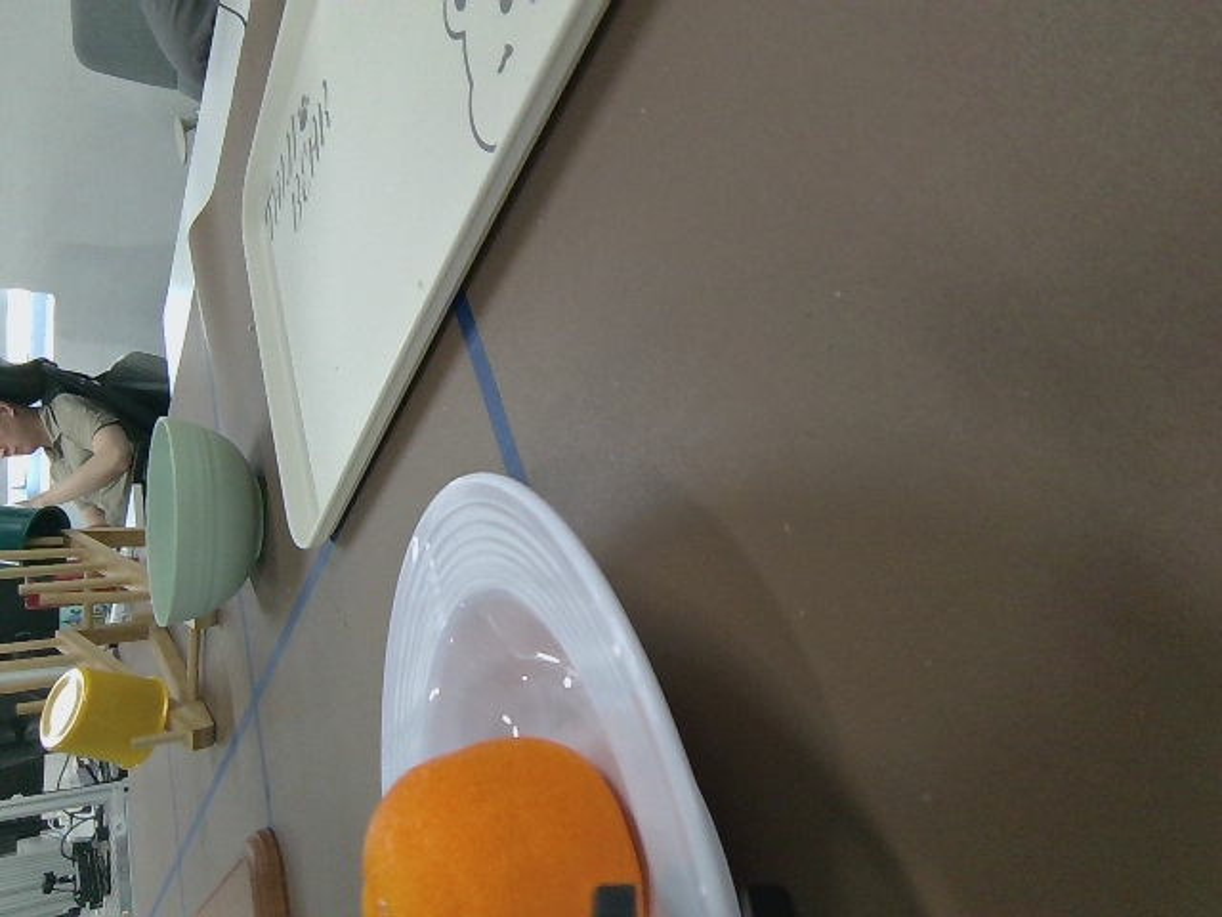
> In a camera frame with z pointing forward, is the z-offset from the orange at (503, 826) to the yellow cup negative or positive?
positive
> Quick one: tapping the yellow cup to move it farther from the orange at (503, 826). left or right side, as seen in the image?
right
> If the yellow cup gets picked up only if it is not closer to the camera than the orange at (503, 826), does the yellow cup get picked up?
yes
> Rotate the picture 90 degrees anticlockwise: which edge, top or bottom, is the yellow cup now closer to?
bottom
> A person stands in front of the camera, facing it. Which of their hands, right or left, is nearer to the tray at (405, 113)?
right
